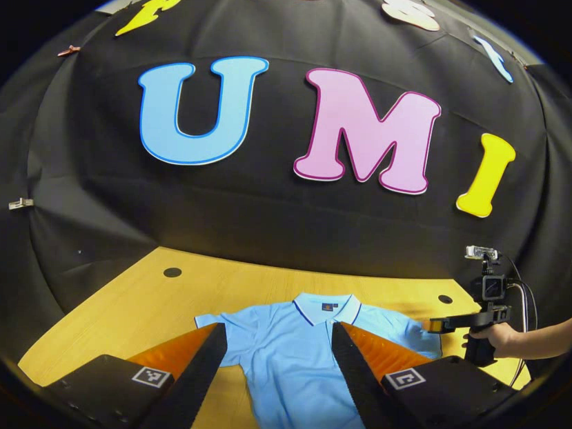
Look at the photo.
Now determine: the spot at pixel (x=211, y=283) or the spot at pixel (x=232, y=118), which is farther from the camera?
the spot at pixel (x=211, y=283)
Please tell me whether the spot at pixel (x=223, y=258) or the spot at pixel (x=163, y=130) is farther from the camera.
The spot at pixel (x=223, y=258) is the farther one.
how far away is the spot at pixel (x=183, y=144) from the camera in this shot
The camera is 45.0 cm from the spot at pixel (x=183, y=144).
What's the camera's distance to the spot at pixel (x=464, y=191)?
Roughly 49.2 cm.
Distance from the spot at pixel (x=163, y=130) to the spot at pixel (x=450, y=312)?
Approximately 93.0 cm.
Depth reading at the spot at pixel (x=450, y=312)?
Looks like 44.7 cm.
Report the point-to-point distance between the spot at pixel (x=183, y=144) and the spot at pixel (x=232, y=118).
Around 12.9 cm.
